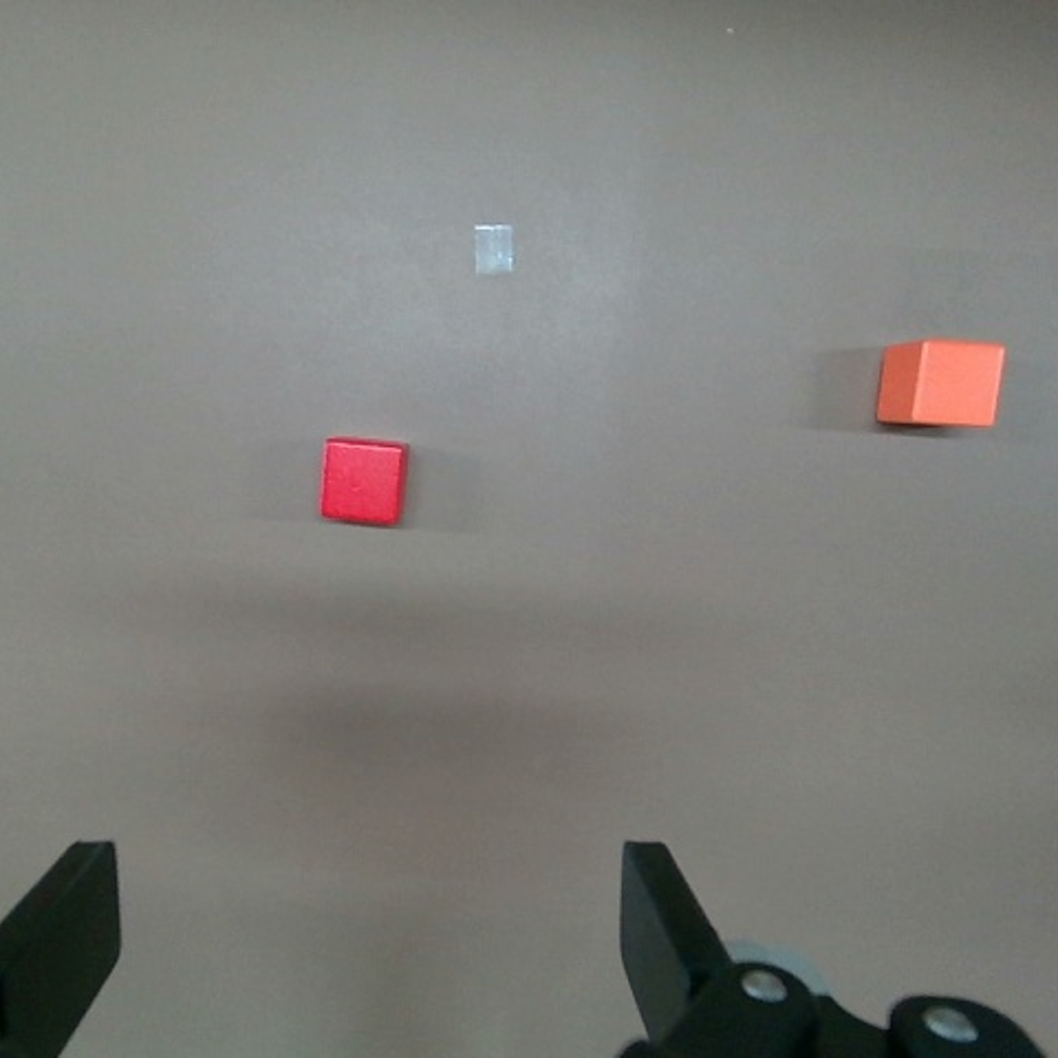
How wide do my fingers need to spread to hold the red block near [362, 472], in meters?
0.052 meters
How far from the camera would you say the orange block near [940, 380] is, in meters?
0.511 meters
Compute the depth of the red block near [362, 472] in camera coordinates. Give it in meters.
0.529 meters
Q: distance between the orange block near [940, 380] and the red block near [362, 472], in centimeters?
35.4 centimeters
